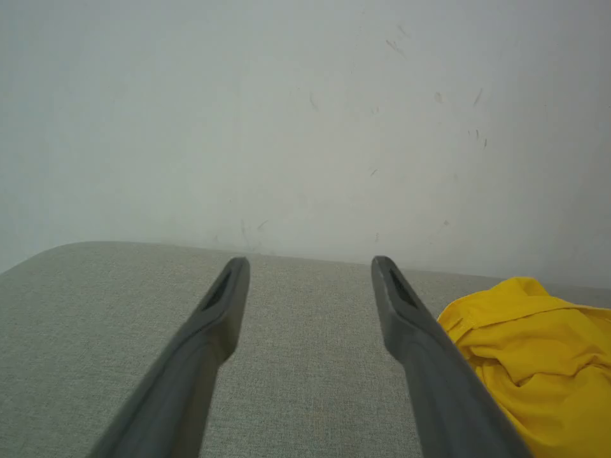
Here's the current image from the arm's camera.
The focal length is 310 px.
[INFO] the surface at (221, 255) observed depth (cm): 49.8
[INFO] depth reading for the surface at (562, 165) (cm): 51.7
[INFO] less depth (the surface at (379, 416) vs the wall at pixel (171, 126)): surface at (379, 416)
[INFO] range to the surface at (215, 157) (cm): 57.3
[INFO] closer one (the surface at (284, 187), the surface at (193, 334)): surface at (193, 334)
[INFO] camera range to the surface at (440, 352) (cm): 6.7
